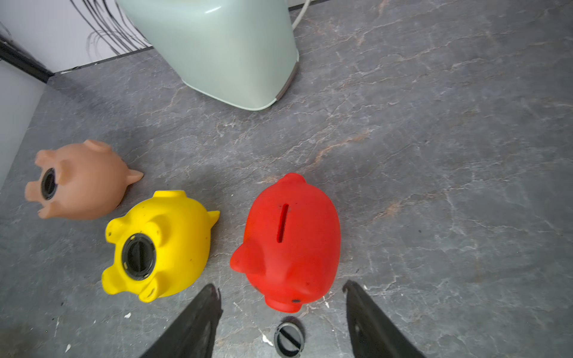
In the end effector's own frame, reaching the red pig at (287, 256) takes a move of 0.2 inches right, 1.6 inches down and 2.3 inches forward.
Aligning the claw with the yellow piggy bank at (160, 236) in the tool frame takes 4.9 inches left and 2.1 inches down.
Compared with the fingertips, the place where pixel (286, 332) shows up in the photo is lower.
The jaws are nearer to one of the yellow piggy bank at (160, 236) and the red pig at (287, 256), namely the red pig.
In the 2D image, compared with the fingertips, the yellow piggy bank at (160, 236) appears higher.
